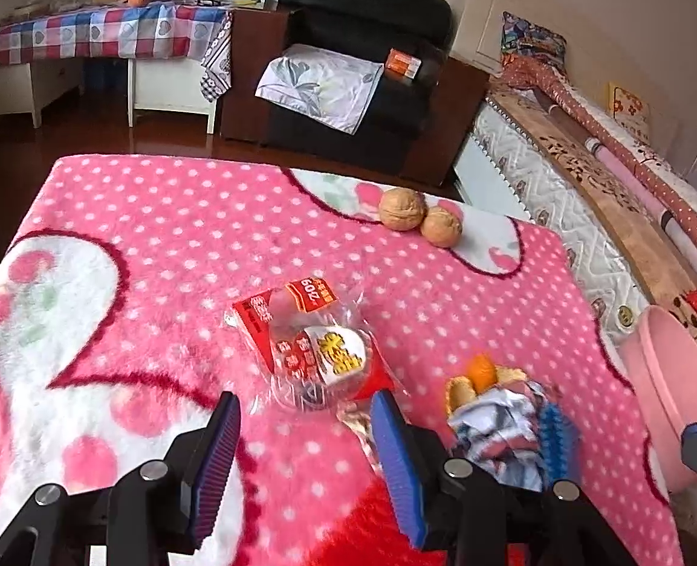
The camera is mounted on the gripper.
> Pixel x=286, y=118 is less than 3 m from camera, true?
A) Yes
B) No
A)
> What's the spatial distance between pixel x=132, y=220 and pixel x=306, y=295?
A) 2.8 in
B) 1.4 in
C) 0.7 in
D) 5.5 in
D)
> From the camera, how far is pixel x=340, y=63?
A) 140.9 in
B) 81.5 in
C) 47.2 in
C)
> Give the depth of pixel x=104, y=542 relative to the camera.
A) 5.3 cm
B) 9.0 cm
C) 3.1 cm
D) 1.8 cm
A)
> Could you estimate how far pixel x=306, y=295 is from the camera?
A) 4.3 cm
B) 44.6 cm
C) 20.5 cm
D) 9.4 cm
C)
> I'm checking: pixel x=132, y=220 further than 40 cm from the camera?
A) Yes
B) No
B)
